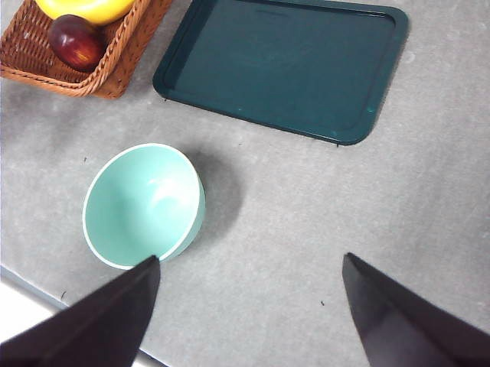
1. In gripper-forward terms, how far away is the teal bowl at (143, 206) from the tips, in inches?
9.4 in in the pointing direction.
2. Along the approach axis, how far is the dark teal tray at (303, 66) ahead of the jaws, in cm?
Around 29.7 cm to go.
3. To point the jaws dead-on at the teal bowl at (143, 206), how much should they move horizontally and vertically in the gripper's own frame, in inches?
Move 4.6 in left and 3.5 in down.
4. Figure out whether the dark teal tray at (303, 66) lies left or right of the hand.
Right!
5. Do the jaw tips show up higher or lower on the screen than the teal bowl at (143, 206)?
In the picture, the jaw tips appear lower than the teal bowl at (143, 206).
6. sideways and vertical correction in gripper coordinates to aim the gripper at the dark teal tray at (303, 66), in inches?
You'd move 2.3 in right and 2.1 in up.
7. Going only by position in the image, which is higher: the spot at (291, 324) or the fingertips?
The fingertips are higher in the image.
